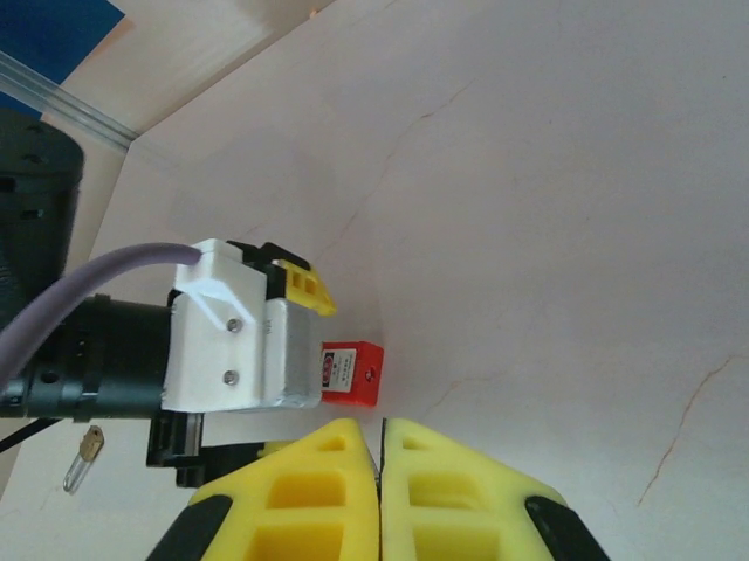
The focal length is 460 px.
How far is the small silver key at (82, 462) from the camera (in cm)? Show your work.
Real size ≈ 7.7 cm
Opposite edges: (68, 491), (100, 428)
Apparent size = √((100 − 68)² + (491 − 428)²) = 71 px
Depth = focal length × real size ÷ apparent size = 460 × 7.7 ÷ 71 = 49.9 cm
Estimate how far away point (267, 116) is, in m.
0.528
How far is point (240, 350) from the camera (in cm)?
17.3
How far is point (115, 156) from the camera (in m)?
0.854
